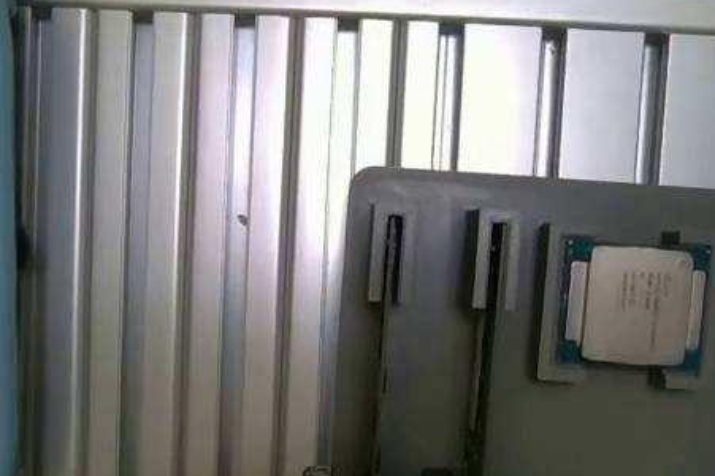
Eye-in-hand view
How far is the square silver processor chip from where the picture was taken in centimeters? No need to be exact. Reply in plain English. Roughly 22 cm from the viewpoint.
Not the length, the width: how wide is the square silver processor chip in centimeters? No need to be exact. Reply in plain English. It measures about 4 cm.
